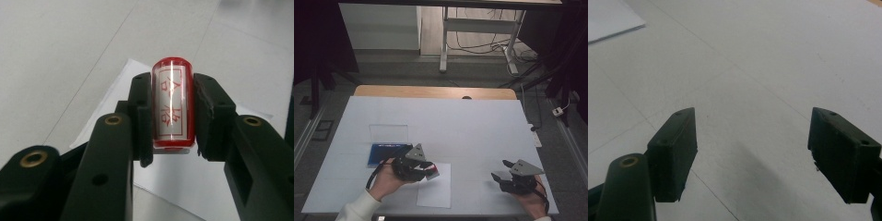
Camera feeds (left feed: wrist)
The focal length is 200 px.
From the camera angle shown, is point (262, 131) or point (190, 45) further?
point (190, 45)

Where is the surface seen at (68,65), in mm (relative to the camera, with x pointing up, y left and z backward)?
(46, 80, -213)

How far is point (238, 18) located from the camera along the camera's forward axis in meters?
0.25

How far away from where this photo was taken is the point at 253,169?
0.199 ft

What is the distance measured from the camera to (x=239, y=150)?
0.08m

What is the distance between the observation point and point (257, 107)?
198 mm

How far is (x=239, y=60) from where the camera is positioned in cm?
22.0

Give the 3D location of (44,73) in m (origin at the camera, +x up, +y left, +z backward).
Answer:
(0.037, 0.102, -0.209)

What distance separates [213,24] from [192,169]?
17.4 centimetres

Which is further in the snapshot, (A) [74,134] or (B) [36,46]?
(B) [36,46]

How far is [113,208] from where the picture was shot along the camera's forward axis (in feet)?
0.15

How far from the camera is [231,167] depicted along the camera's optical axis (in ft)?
0.26

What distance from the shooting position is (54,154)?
6.5 centimetres

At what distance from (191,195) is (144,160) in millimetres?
96

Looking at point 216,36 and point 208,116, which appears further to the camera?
point 216,36

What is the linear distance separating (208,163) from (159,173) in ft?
0.14

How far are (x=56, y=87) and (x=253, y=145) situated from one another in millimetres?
189

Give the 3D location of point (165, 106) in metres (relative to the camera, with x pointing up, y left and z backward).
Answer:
(0.002, -0.010, -0.102)

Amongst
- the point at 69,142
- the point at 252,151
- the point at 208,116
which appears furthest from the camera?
the point at 69,142

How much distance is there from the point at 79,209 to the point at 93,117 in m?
0.15

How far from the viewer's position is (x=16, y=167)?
59 mm

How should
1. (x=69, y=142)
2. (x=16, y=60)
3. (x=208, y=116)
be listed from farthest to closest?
(x=16, y=60), (x=69, y=142), (x=208, y=116)

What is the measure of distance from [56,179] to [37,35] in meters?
0.21
